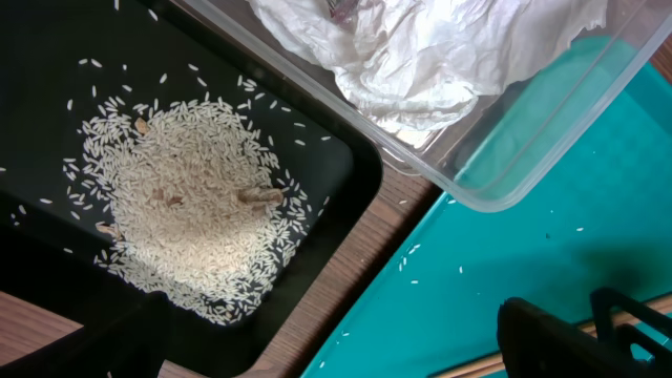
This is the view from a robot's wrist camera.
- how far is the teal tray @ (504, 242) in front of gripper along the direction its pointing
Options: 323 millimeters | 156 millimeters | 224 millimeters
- 156 millimeters
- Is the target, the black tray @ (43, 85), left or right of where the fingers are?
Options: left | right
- left
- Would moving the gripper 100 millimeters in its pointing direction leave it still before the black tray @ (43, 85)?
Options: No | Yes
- Yes
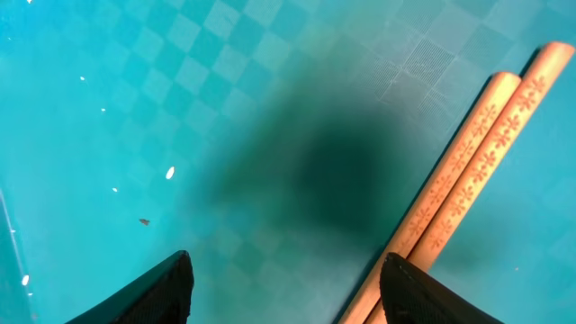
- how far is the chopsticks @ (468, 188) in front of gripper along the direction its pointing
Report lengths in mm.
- 16 millimeters
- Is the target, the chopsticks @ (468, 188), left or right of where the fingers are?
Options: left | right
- right
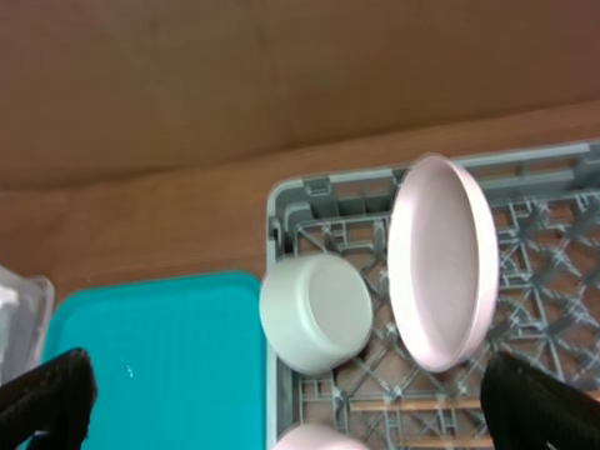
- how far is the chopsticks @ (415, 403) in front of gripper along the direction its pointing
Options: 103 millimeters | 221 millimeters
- 221 millimeters
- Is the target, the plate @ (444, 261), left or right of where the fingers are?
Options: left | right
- right
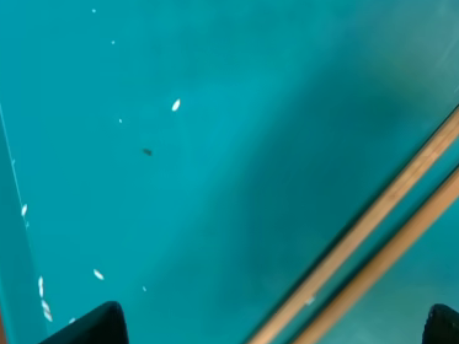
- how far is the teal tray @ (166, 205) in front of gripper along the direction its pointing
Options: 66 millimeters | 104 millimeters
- 104 millimeters
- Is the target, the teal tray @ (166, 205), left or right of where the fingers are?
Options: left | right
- left
